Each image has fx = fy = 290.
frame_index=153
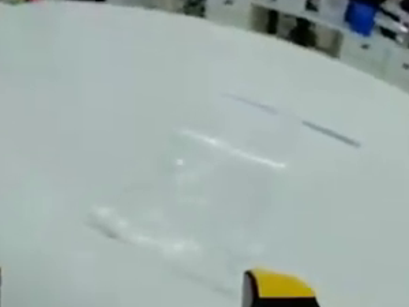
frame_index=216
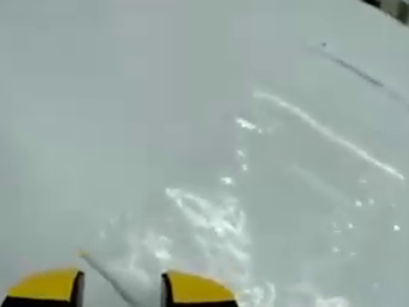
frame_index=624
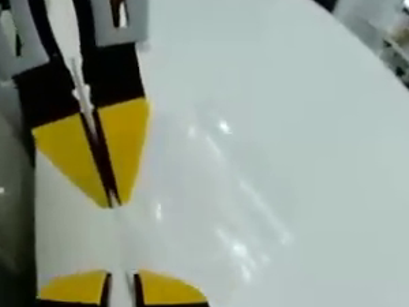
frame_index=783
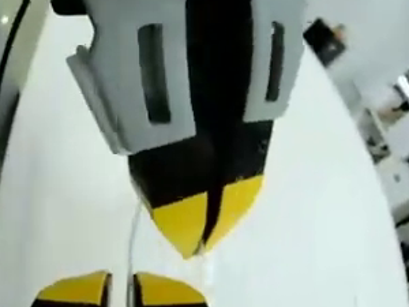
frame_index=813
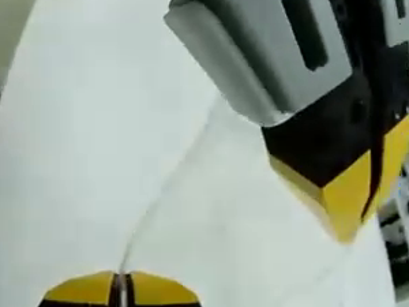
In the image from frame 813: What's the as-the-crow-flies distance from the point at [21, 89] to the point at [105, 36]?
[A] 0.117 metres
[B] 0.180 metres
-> [B]
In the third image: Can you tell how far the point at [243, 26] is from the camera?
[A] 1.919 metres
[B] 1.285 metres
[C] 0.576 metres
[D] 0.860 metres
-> [C]
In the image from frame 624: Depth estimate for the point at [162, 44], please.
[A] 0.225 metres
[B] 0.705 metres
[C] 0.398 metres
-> [C]
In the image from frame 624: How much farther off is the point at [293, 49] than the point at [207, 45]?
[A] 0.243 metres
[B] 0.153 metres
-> [B]
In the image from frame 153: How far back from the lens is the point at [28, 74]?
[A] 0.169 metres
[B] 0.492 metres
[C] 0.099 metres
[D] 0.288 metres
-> [B]
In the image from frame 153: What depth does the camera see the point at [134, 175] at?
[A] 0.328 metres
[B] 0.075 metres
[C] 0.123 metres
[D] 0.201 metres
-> [A]
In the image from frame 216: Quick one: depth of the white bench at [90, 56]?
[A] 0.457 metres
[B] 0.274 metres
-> [B]
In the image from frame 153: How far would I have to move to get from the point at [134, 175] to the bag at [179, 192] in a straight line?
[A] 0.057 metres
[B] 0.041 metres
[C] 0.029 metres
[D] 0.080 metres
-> [A]
